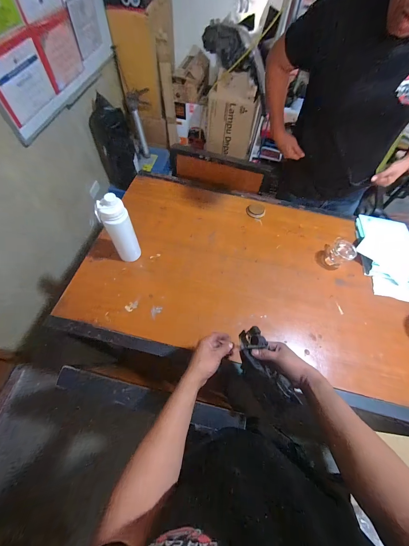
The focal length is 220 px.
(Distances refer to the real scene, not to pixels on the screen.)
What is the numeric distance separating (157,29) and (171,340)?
2.310m

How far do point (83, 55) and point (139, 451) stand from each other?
6.882 feet

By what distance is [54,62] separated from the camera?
1.230 meters

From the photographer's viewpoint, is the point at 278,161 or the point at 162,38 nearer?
the point at 278,161

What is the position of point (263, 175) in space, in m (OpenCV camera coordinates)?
(0.292, -0.483, 1.072)

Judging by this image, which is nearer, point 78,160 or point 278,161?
point 278,161

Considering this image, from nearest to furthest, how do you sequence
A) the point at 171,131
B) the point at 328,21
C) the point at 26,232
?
the point at 328,21
the point at 26,232
the point at 171,131

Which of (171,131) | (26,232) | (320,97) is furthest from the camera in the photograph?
(171,131)

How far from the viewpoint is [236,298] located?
0.784 m

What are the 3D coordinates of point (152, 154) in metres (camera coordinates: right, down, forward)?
(-0.511, -1.170, 2.167)

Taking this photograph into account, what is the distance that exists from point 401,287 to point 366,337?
0.278 meters

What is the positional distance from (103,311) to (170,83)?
6.892 ft

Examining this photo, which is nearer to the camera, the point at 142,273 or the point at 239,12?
the point at 142,273

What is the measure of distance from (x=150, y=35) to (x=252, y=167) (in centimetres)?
157.7

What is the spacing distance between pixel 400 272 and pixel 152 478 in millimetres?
1042

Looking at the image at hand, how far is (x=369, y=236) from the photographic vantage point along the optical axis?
0.931 metres

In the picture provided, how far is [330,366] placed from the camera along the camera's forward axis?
0.684m

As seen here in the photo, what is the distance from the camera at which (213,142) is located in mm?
1927

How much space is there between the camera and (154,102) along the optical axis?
1.929 metres

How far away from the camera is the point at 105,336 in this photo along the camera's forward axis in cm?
69.9

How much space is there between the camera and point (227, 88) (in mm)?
1682

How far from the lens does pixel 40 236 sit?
4.460 ft

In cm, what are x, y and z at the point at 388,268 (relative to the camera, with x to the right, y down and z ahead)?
(72.2, -1.7, 83.7)
